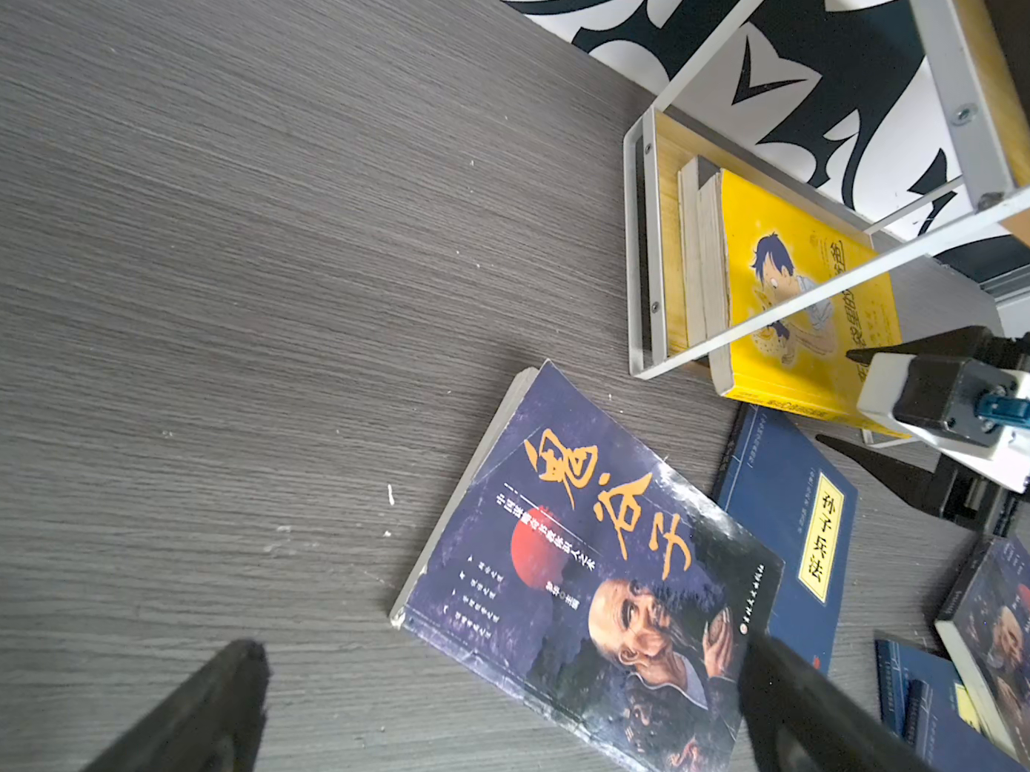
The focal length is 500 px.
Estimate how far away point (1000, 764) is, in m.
0.381
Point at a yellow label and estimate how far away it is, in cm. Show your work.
Pixel: (825, 518)
Edges: (811, 592), (832, 483)
Span in pixels = √((832 − 811)² + (592 − 483)²) = 111 px
True span ≈ 8.8 cm
Depth = focal length × true span / span in pixels = 500 × 8.8 / 111 = 39.6 cm
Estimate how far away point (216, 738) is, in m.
0.079
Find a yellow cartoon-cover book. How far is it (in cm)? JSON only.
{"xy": [791, 370], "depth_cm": 33.1}
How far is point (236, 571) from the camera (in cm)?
21.6
